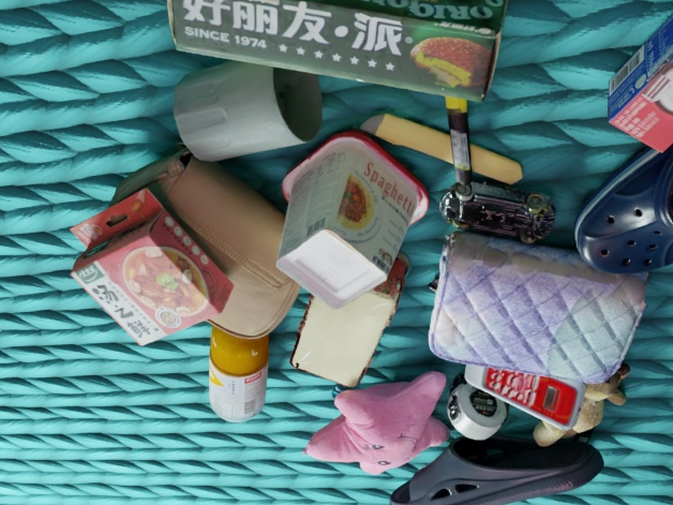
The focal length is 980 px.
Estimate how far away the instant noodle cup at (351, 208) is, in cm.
89.3
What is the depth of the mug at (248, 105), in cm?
83.9
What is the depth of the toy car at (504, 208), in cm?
90.0
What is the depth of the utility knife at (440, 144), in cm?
87.5
